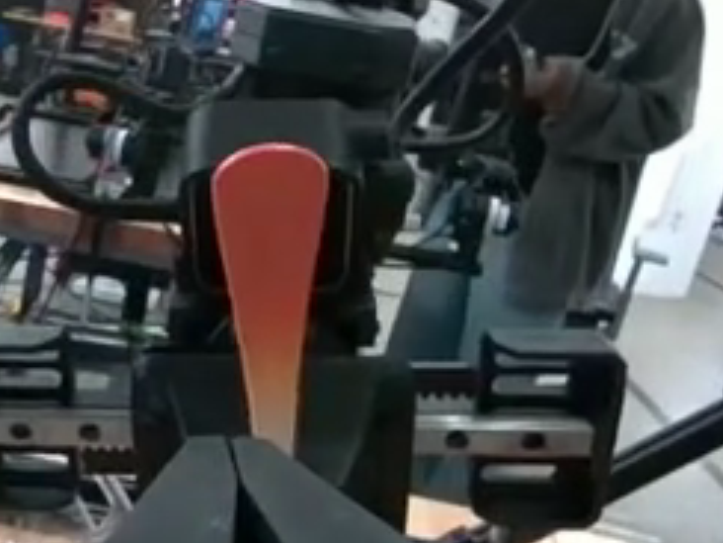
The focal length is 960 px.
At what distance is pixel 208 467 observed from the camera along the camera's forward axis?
9.4 centimetres

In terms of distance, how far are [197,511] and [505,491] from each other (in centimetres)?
20.9

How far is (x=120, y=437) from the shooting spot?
26.5 cm

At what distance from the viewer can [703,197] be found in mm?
5350

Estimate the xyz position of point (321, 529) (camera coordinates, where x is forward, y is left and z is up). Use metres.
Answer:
(0.081, 0.004, -0.022)

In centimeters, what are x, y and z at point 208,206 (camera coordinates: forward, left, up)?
(25.4, 4.1, 1.7)

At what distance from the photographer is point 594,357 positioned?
28.0 centimetres

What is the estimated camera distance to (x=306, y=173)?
9.72 inches

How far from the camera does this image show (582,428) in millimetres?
279

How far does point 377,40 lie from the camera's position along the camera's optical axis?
31.1 centimetres

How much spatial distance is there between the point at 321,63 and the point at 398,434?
124 millimetres

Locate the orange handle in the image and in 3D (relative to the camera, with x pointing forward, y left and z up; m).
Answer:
(268, 295), at (0.244, 0.024, -0.006)

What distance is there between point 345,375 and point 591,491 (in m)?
0.079

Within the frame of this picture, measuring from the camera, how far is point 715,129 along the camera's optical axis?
17.079ft

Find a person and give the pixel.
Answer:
(614, 40)

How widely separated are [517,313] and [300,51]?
1.546 meters
